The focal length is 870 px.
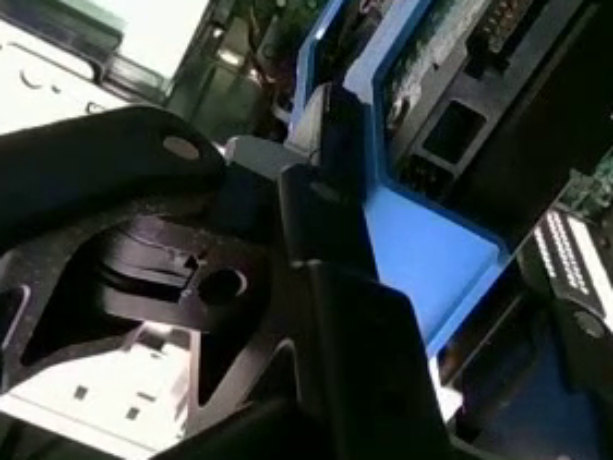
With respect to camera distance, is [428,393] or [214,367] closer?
[428,393]

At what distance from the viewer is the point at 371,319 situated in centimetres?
9.3

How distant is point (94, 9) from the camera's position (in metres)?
0.318

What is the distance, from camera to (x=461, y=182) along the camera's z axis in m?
0.135

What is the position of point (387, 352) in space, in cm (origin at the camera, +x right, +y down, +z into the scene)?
(0.8, 1.3, 8.9)

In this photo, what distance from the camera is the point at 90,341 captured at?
0.344ft

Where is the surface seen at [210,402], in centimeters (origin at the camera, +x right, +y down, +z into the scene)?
(-1.2, 2.1, 10.8)

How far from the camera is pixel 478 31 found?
5.07 inches

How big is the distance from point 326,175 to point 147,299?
3.1cm

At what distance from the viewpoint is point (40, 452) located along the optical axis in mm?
1576

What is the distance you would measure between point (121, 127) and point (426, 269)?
5.4 centimetres

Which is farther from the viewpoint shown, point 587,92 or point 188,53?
point 188,53

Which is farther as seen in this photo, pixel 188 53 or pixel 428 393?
pixel 188 53

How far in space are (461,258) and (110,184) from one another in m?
0.060

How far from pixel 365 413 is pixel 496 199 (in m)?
0.064

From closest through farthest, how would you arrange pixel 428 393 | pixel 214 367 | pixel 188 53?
pixel 428 393, pixel 214 367, pixel 188 53

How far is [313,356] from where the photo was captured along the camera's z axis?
3.44 inches

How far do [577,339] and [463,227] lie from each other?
2.4 centimetres

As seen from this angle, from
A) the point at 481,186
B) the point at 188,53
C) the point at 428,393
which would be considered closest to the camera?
the point at 428,393

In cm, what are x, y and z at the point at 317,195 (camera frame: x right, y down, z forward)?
(0.2, -0.5, 11.6)

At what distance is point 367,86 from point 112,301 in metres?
0.072

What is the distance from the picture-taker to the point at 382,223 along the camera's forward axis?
0.437ft

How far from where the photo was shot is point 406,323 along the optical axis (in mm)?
95
